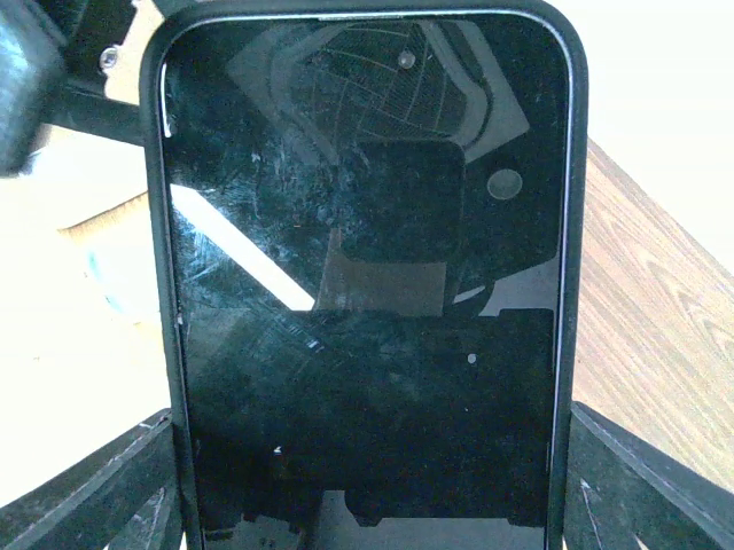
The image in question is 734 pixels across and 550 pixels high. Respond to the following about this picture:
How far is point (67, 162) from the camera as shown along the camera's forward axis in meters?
0.369

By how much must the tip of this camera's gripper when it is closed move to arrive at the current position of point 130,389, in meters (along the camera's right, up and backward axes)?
(-0.164, -0.044, -0.210)

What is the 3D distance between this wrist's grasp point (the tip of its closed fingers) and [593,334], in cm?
32.0

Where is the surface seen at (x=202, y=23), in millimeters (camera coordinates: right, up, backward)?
(-28, 42, -74)

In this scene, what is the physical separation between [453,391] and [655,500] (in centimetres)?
3.4

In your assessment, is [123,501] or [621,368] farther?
[621,368]

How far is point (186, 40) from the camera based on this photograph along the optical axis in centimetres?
7.4

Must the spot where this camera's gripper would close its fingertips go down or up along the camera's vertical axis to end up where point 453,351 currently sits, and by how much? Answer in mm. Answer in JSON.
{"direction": "up", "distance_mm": 19}

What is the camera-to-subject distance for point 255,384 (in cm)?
8.4

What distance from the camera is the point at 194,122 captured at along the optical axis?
76 millimetres

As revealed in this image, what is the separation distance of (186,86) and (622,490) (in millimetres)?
100

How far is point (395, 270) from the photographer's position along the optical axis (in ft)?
0.263

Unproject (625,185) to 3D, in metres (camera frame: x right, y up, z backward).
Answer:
(0.247, 0.088, -0.428)

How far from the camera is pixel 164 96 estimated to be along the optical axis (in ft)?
0.246

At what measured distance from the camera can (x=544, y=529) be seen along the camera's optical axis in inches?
3.45

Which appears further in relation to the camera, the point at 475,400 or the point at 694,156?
the point at 694,156

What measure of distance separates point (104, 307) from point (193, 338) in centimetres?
29.3

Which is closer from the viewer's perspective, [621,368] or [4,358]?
[4,358]

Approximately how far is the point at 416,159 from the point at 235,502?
0.241 ft

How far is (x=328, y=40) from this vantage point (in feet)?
0.243

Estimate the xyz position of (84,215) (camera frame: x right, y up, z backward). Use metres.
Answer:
(-0.225, 0.048, -0.351)

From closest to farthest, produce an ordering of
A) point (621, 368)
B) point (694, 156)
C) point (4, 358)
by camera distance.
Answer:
point (4, 358), point (621, 368), point (694, 156)

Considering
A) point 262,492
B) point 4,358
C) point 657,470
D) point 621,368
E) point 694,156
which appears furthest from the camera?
point 694,156

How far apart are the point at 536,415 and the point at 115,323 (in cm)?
32.2

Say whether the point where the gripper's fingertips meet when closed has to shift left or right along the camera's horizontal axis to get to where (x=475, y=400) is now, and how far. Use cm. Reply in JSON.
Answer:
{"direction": "right", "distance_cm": 1.9}

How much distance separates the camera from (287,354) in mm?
83

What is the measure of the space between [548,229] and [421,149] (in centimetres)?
2.6
